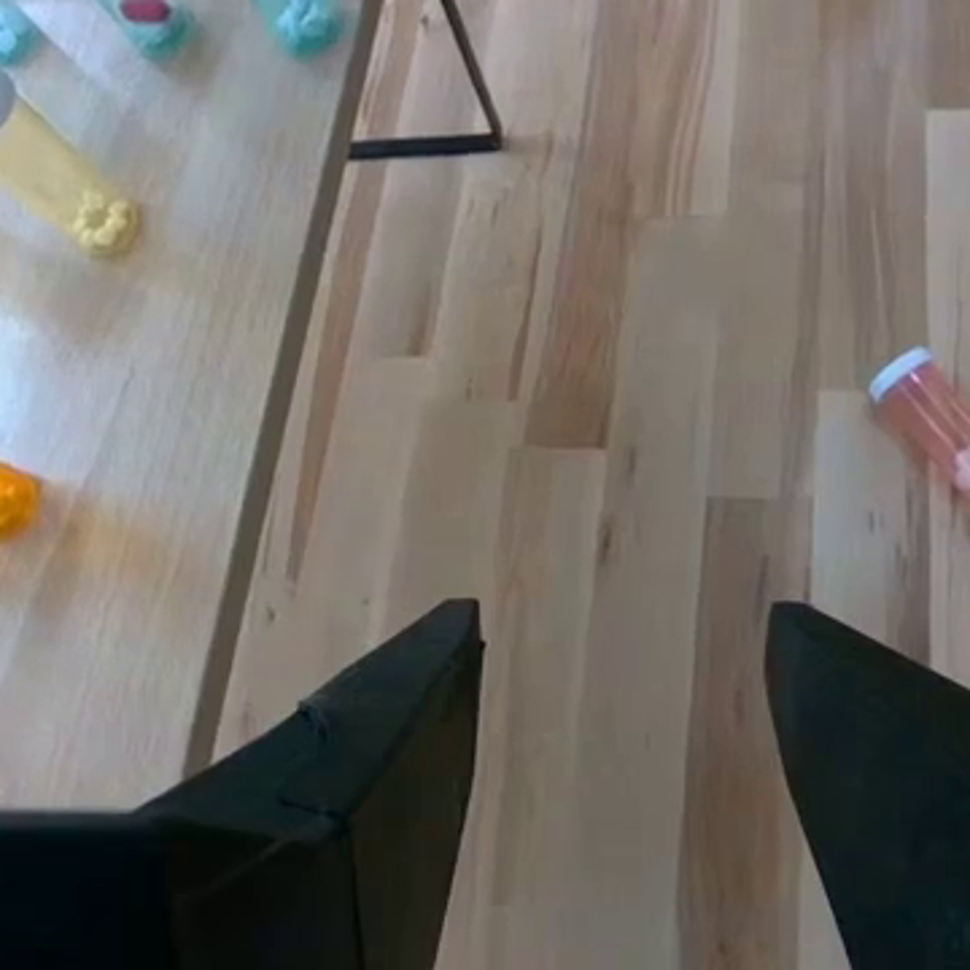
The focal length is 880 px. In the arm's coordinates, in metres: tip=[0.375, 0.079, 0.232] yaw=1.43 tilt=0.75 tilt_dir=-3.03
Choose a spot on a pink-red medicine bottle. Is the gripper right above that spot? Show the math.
Pink-red medicine bottle: at (917, 400)
Where the gripper would land: (738, 768)
Gap right in the image ~ 0.082 m
Gap up in the image ~ 0.140 m
Image right, in the arm's axes = (cos(yaw), sin(yaw)) = (cos(1.43), sin(1.43)) = (0.140, 0.990)
Image up, in the arm's axes = (-sin(yaw), cos(yaw)) = (-0.990, 0.140)
Move = gap right * image right + gap up * image up = 0.082 * (0.140, 0.990) + 0.140 * (-0.990, 0.140) = (-0.127, 0.101) m
Goal = tip + move = (0.375, 0.079) + (-0.127, 0.101) = (0.248, 0.180) m
Length of the move = sqrt((-0.127)**2 + 0.101**2) = 0.162 m
Lined up (within 0.02 m)? 0.162 >= 0.02, so no
